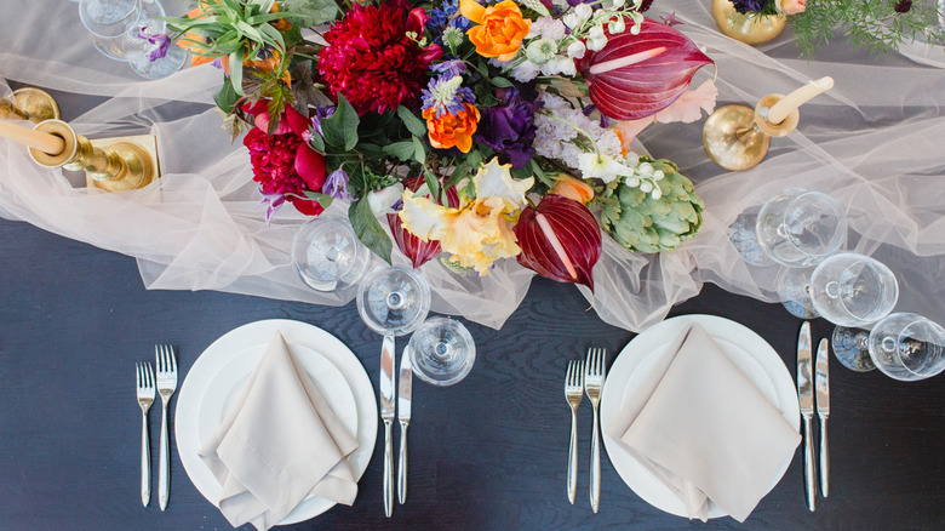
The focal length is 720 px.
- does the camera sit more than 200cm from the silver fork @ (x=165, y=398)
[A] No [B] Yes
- A
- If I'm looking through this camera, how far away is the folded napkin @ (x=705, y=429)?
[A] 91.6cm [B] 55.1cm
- A
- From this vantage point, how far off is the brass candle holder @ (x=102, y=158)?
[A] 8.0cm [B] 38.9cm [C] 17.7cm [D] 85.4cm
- D
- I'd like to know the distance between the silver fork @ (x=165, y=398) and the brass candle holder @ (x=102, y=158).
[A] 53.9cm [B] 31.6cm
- B
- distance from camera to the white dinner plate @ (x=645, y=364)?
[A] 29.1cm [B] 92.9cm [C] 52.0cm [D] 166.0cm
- B
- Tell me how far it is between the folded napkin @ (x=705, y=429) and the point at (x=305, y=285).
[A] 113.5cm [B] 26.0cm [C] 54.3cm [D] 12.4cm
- C
